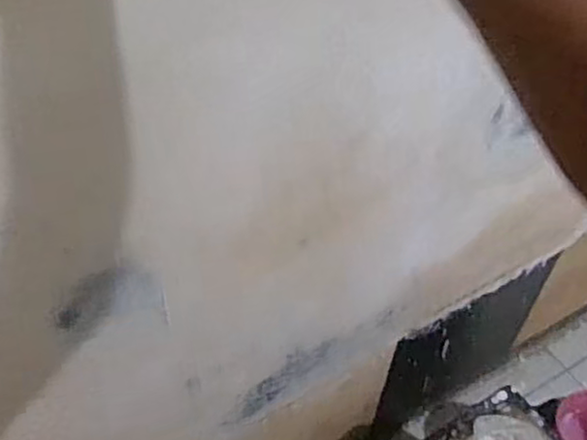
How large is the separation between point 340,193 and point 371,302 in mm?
299

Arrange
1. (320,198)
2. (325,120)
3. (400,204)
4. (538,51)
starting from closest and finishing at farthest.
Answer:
(538,51)
(325,120)
(320,198)
(400,204)

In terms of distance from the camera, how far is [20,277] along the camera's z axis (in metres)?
0.576

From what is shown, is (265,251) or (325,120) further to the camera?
(265,251)

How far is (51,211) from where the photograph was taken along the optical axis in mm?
544

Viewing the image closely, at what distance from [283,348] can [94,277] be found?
37.8 cm

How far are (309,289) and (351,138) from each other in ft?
0.784

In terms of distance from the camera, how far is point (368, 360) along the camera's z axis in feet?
3.797

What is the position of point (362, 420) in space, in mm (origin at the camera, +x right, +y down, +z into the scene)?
(136, 396, 1361)

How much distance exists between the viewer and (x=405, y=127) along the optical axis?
73.1 centimetres

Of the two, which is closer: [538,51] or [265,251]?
[538,51]

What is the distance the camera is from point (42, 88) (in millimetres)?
468

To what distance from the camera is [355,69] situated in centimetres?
63.7

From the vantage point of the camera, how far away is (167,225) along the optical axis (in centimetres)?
64.2

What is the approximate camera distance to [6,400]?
701 millimetres

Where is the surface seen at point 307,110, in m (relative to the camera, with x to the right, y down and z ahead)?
(0.013, -0.100, 0.648)

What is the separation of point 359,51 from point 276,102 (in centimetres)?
8.7

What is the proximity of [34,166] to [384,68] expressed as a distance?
12.76 inches

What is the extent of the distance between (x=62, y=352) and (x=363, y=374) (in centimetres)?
63.1

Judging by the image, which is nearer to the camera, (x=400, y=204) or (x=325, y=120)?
(x=325, y=120)

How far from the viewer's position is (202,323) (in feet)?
2.593

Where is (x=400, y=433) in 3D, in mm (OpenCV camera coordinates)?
(230, 461, 1483)

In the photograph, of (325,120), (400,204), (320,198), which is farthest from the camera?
(400,204)
